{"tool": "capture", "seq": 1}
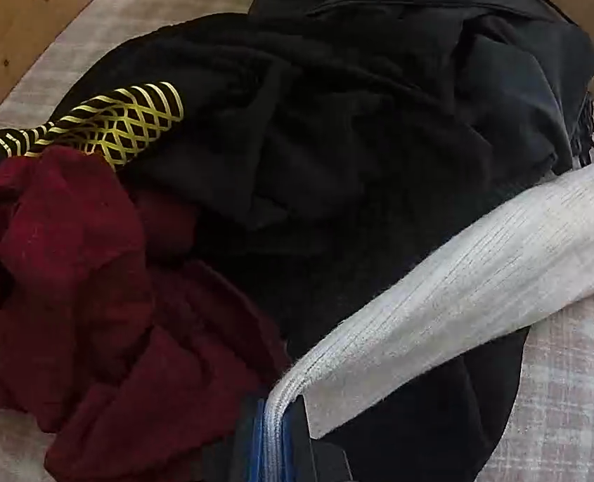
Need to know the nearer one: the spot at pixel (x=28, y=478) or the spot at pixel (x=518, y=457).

the spot at pixel (x=28, y=478)

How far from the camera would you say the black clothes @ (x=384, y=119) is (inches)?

10.2 inches

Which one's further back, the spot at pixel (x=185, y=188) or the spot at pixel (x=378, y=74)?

the spot at pixel (x=378, y=74)

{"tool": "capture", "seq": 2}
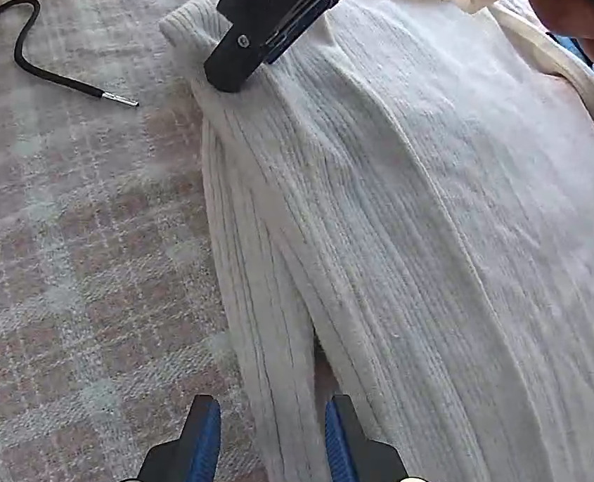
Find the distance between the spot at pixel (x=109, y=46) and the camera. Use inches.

8.6 inches

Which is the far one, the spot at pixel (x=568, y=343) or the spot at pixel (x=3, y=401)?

the spot at pixel (x=568, y=343)

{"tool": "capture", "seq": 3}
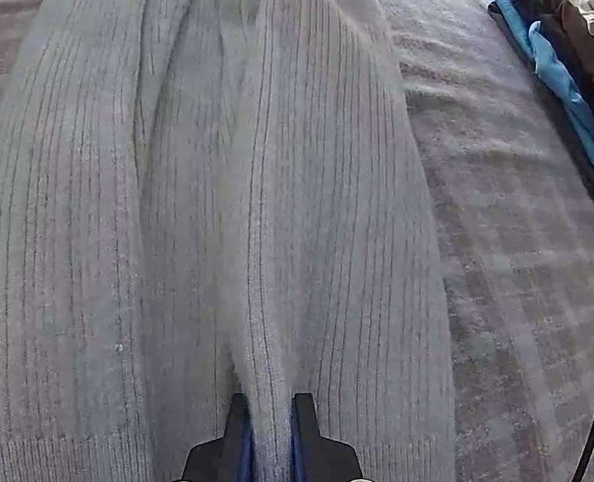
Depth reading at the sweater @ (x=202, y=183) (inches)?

6.2 inches

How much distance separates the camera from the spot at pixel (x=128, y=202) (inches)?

4.8 inches

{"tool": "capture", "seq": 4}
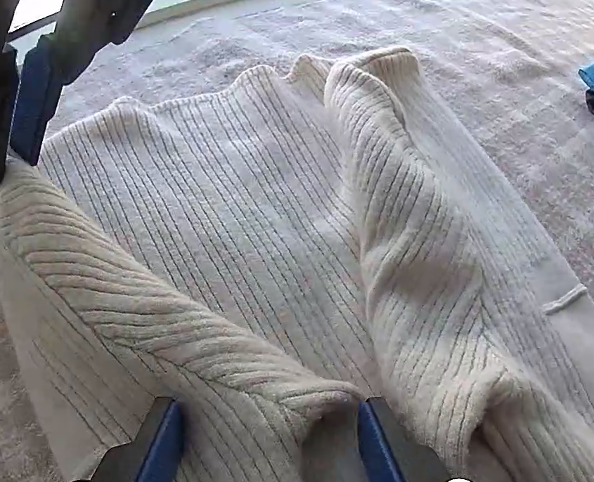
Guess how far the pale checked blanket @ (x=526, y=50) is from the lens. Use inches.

12.7 inches

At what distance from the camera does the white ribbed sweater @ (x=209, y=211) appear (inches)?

7.1 inches

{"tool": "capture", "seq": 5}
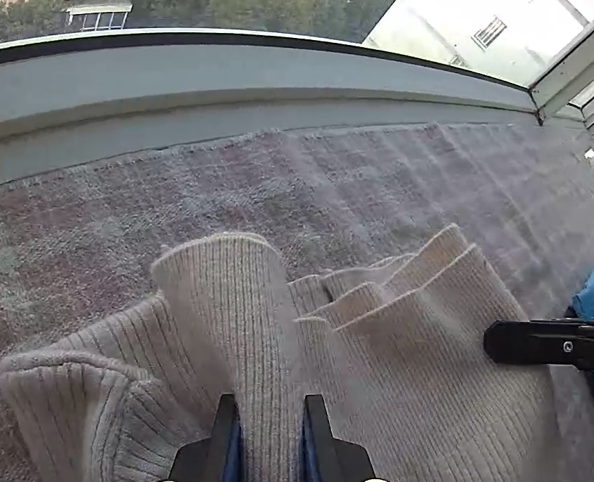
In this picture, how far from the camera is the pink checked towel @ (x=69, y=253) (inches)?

6.2 inches

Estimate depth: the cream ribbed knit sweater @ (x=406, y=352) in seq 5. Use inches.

7.4 inches

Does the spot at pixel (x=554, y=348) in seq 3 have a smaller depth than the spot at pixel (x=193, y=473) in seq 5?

no

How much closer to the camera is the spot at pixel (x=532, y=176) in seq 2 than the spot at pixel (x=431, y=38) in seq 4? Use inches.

2.3 inches

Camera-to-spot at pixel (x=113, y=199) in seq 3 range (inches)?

4.7 inches

